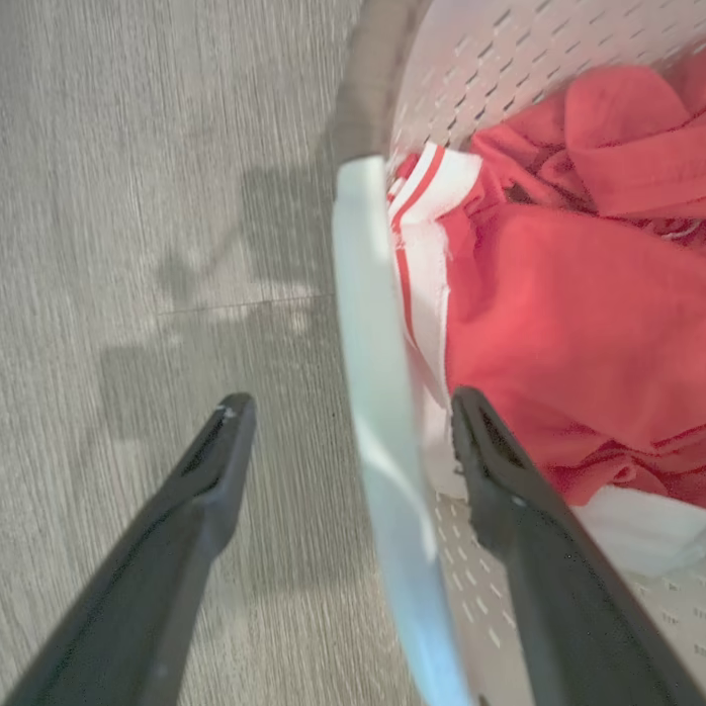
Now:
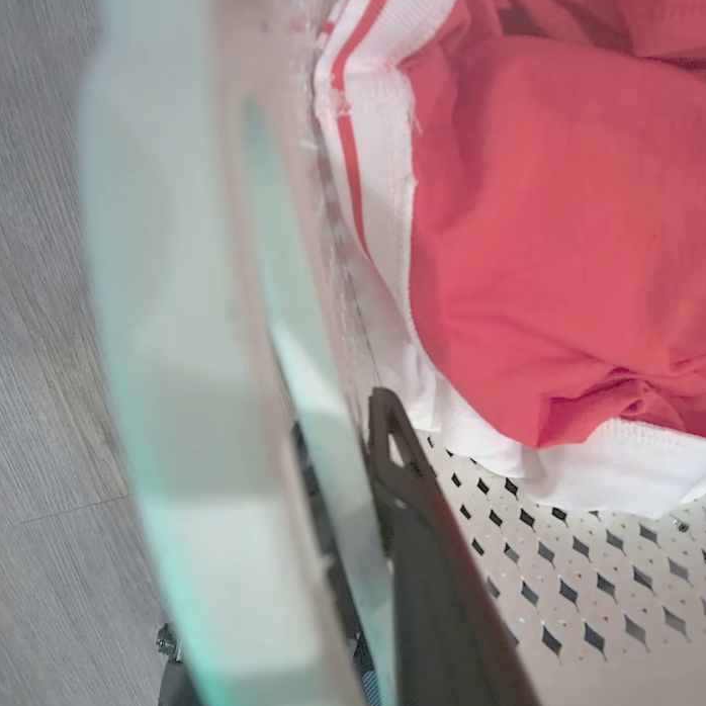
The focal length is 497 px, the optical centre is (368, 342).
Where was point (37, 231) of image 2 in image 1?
[30, 520]
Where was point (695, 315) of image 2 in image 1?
moved
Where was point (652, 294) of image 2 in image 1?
moved
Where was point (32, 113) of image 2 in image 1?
[49, 368]
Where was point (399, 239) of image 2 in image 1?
moved
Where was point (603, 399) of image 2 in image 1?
moved
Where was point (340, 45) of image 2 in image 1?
moved
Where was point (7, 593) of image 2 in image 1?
out of view
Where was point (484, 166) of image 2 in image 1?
moved
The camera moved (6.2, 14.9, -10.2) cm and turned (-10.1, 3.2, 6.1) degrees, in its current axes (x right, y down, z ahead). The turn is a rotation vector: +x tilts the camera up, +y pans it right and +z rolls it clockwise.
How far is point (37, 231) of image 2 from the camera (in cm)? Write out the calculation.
Match in image 1: (30, 520)
Lens distortion: too large to triangulate
Estimated depth ≈ 36.0 cm
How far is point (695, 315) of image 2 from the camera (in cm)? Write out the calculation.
Match in image 1: it moved, so can't triangulate
Estimated depth ≈ 12.6 cm
